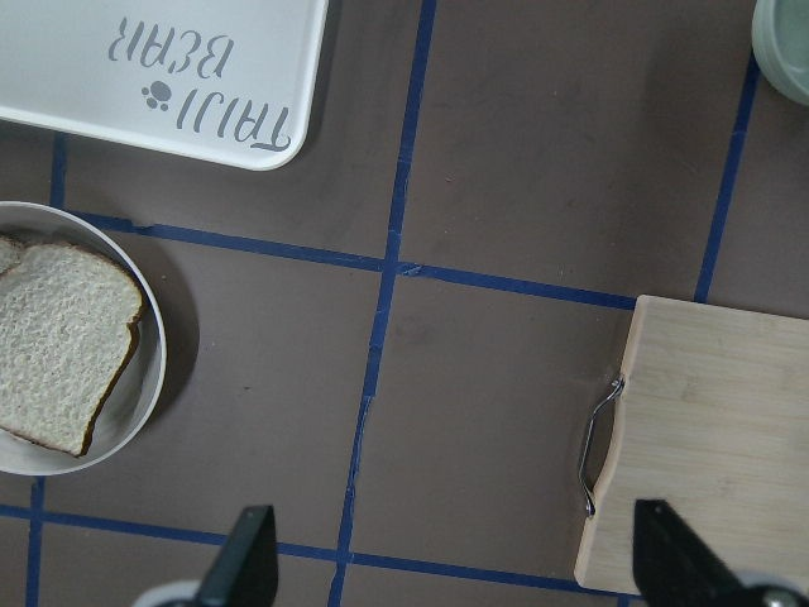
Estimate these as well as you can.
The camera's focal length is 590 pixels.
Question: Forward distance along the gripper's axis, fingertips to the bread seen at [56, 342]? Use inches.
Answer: ~9.7 inches

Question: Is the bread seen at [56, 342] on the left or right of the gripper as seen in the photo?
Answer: Left

